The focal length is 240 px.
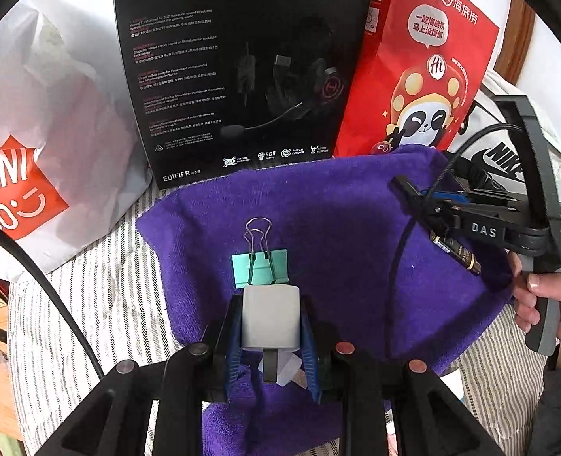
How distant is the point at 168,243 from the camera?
165 mm

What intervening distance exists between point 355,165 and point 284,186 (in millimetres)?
82

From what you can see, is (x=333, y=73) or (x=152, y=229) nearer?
(x=152, y=229)

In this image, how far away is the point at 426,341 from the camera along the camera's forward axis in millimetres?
167

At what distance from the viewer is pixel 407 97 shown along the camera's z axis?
221 millimetres

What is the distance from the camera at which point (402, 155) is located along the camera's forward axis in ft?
0.853

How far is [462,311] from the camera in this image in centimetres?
18.4

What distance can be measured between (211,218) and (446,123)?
0.350 m

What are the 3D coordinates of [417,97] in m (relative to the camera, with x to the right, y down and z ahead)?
(0.162, -0.154, 0.222)

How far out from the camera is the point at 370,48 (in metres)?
0.171

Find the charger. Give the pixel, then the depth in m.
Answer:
[271, 318], 0.099 m

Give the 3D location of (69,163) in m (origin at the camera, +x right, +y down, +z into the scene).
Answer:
(-0.137, -0.045, 0.110)

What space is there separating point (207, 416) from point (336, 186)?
0.744ft

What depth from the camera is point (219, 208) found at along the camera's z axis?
202 mm

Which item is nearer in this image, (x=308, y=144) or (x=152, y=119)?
(x=152, y=119)

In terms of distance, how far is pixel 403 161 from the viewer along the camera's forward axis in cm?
26.1

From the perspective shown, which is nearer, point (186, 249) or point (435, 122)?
point (186, 249)

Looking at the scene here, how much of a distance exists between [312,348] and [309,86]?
217 millimetres
